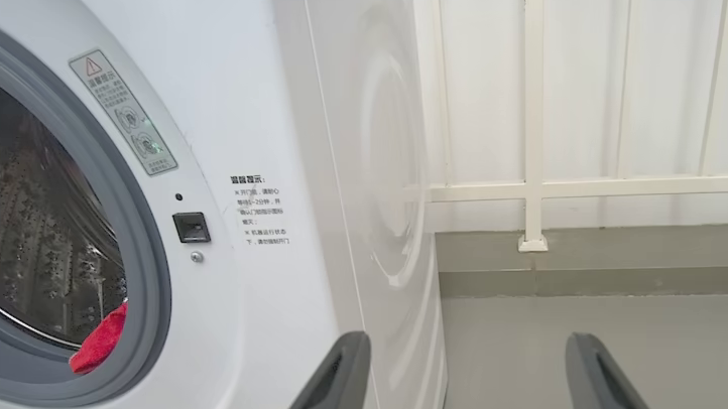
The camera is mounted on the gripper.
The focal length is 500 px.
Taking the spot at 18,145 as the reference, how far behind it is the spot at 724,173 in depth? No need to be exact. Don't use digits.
thirty-one centimetres

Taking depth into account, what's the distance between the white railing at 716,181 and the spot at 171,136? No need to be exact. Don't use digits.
one hundred seven centimetres

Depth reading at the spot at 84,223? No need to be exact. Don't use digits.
seventy-five centimetres

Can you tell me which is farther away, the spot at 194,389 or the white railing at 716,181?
the white railing at 716,181

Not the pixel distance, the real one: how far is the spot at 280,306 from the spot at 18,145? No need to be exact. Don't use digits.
fifty-four centimetres

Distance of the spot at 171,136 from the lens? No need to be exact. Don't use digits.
thirty-five centimetres

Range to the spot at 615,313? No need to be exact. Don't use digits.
ninety-three centimetres

